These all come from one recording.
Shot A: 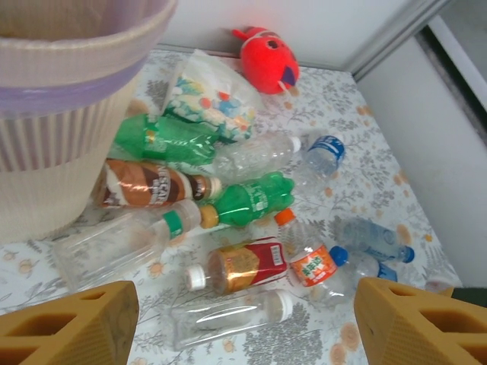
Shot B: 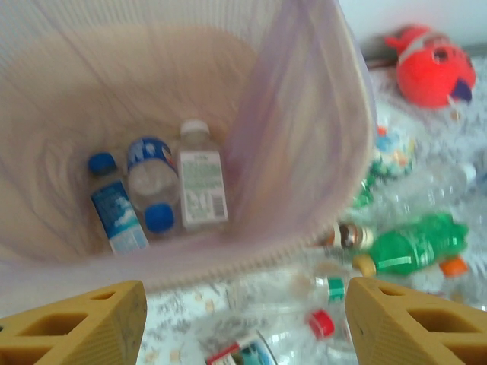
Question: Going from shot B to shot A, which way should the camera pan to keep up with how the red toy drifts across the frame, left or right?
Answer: left

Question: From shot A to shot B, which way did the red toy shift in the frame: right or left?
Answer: right

